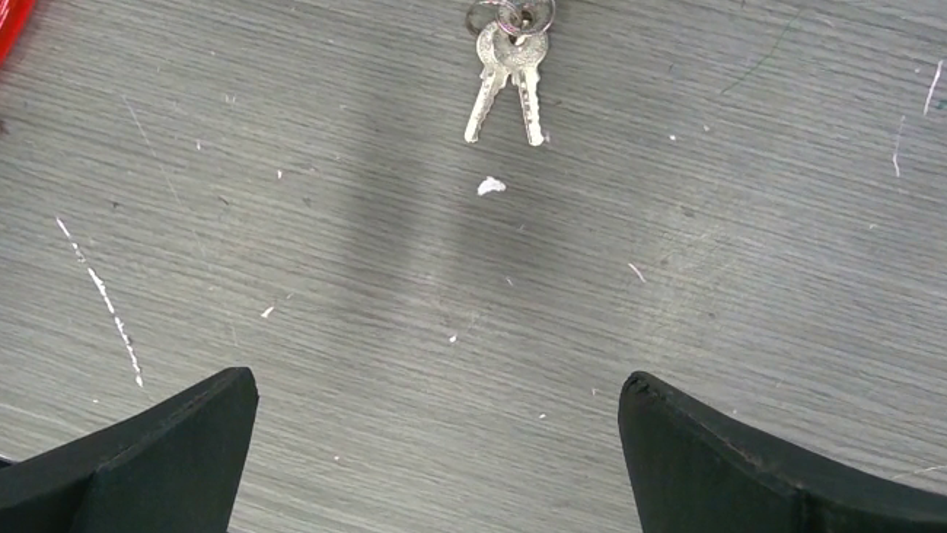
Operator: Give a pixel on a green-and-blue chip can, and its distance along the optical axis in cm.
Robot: The camera can't see the green-and-blue chip can from here.
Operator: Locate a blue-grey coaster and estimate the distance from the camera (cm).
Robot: This photo doesn't show any blue-grey coaster.
